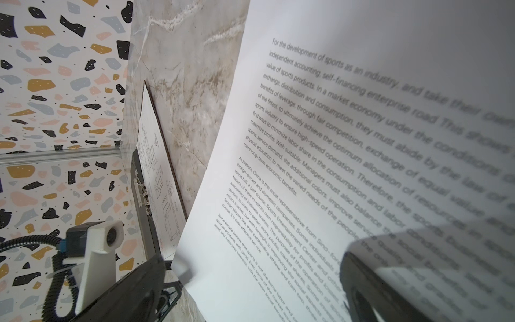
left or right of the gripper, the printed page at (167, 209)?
left

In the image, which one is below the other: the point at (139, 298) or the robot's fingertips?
the point at (139, 298)

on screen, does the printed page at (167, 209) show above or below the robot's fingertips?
above

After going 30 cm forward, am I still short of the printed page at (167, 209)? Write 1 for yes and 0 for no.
0

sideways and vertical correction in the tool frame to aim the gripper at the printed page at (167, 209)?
15.8 cm left, 14.1 cm down

